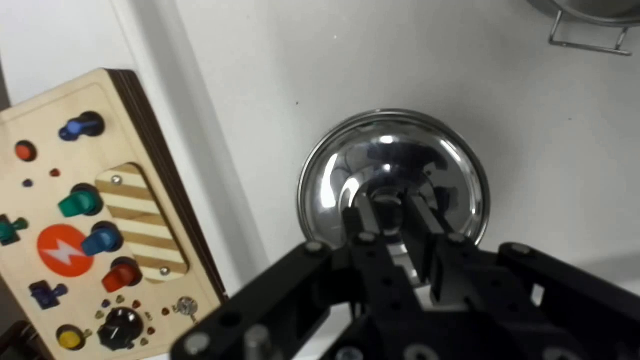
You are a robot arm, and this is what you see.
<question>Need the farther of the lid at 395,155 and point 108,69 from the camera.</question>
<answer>point 108,69</answer>
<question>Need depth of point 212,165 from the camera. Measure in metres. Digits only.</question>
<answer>0.243</answer>
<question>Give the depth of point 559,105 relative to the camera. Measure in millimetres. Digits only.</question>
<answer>216</answer>
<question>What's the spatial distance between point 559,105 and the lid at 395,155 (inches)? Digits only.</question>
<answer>4.4</answer>
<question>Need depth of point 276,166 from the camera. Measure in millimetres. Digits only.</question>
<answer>246</answer>
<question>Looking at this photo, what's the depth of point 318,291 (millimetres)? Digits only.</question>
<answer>115</answer>
